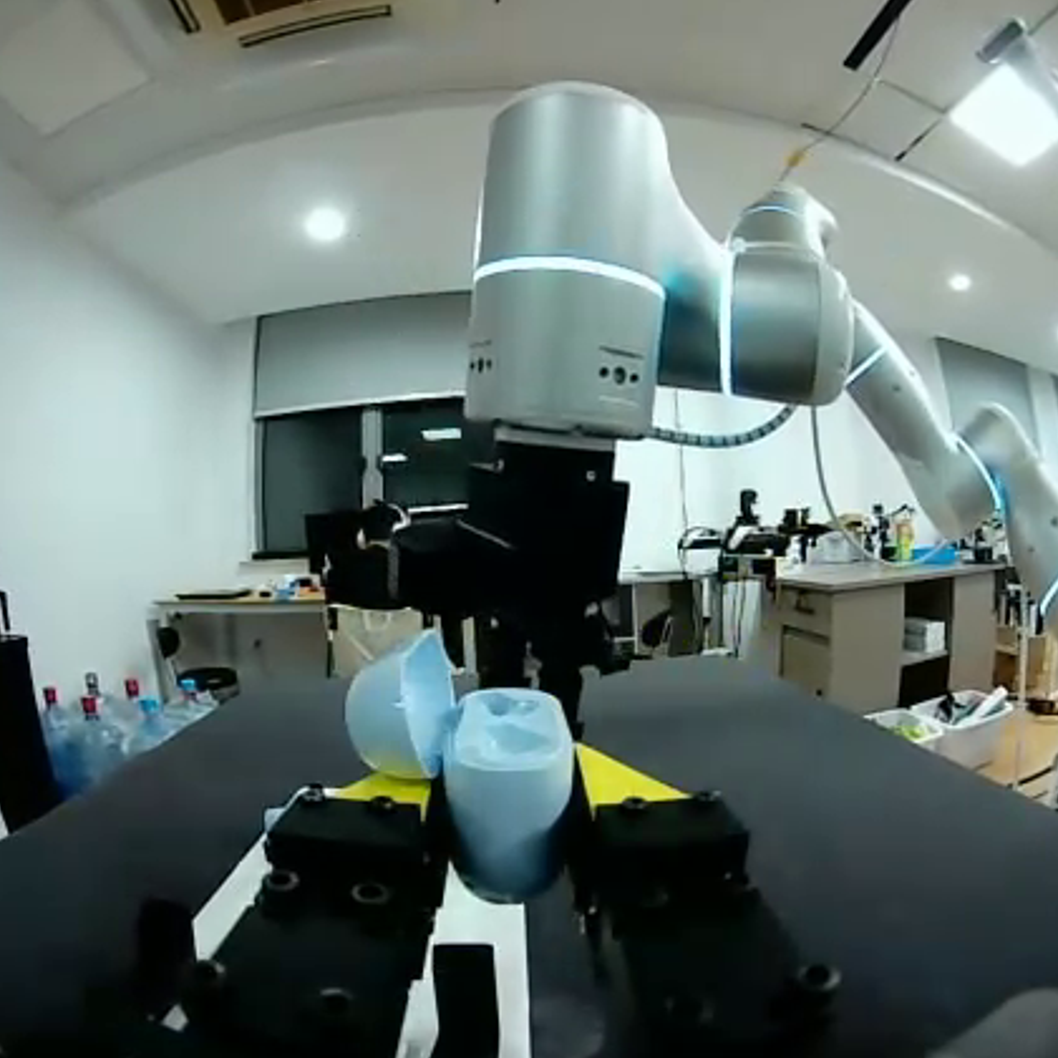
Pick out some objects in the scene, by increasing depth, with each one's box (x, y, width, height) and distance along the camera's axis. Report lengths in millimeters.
yellow board: [333, 773, 98, 41]; 95 mm
yellow board: [577, 743, 111, 66]; 99 mm
white storage bin: [867, 708, 78, 43]; 1176 mm
clear plastic bottle: [78, 695, 48, 91]; 1243 mm
clear plastic bottle: [126, 698, 48, 58]; 1343 mm
grey desk: [763, 564, 240, 149]; 1488 mm

